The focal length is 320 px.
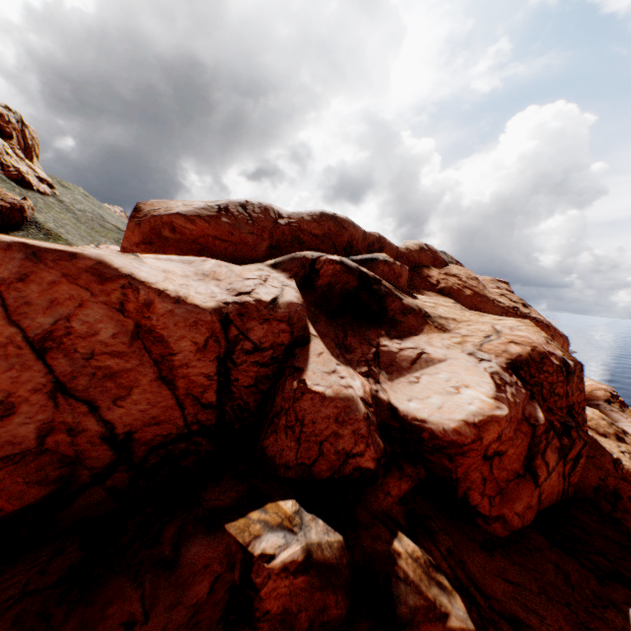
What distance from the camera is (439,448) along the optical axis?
13297mm

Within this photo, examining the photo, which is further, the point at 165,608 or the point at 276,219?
the point at 276,219

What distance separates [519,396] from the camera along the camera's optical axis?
15.5 meters

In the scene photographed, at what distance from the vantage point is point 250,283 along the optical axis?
17.8m

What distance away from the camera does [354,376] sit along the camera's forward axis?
1532cm

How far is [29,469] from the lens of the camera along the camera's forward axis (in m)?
11.4

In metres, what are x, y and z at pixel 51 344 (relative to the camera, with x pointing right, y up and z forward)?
(-10.23, -1.13, 12.23)

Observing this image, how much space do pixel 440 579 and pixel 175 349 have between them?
43.5ft

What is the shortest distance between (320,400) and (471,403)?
262 inches

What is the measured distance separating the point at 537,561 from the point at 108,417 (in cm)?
1868

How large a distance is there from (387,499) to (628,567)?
405 inches

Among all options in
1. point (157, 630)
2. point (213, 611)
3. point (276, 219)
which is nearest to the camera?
point (157, 630)

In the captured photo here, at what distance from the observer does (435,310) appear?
2330 cm

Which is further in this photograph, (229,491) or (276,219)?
(276,219)

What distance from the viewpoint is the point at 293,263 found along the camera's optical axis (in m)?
21.5

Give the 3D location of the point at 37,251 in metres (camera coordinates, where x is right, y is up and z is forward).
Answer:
(-11.03, 2.53, 12.54)

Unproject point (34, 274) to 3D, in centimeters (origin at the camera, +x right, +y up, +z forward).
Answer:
(-1101, 160, 1234)

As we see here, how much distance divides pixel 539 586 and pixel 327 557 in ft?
28.8

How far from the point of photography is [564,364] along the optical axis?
18.5 m

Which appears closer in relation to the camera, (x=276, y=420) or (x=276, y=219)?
(x=276, y=420)

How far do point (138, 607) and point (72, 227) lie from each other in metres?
65.6

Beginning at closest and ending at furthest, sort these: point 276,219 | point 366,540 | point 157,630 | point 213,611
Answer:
point 157,630, point 213,611, point 366,540, point 276,219

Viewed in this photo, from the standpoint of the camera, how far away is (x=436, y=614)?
993cm
